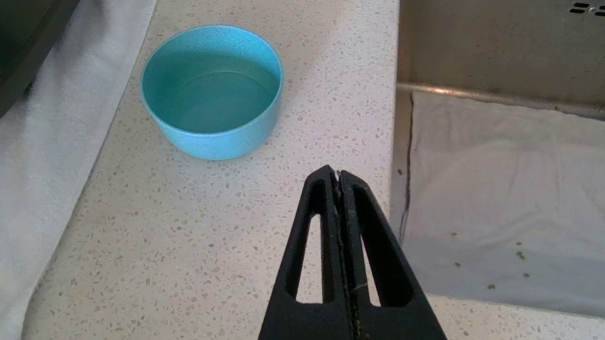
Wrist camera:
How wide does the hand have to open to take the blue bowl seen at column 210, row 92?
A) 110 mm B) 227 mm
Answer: A
